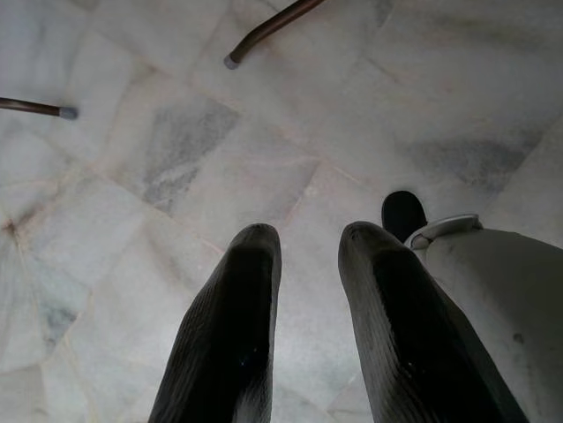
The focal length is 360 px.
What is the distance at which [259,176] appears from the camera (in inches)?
26.95

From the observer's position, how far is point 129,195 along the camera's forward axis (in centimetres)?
75.8

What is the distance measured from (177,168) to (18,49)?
1.767ft

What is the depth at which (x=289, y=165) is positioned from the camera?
67.1cm

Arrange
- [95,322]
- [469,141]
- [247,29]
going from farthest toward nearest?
1. [95,322]
2. [247,29]
3. [469,141]

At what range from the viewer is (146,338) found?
2.470 feet

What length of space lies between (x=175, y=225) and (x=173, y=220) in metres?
0.011

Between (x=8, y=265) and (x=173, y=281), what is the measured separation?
1.435ft

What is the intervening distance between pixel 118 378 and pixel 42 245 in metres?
0.346

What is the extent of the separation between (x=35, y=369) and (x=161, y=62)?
754 millimetres

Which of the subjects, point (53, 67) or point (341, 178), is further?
point (53, 67)

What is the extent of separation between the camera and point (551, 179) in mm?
575

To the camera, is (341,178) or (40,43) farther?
(40,43)

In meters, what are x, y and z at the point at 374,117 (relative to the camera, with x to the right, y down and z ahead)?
(0.165, -0.168, 0.634)

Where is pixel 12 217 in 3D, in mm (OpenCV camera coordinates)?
(-634, 15, 842)

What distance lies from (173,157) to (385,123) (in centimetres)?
41.9

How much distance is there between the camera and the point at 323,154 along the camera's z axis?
2.150ft

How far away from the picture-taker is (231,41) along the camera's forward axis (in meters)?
0.699

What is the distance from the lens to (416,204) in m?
0.614

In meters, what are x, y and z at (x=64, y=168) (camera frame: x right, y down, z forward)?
(-0.490, -0.098, 0.807)

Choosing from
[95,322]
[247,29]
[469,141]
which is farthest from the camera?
[95,322]

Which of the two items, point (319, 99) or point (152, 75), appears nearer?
point (319, 99)

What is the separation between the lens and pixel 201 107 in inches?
28.11
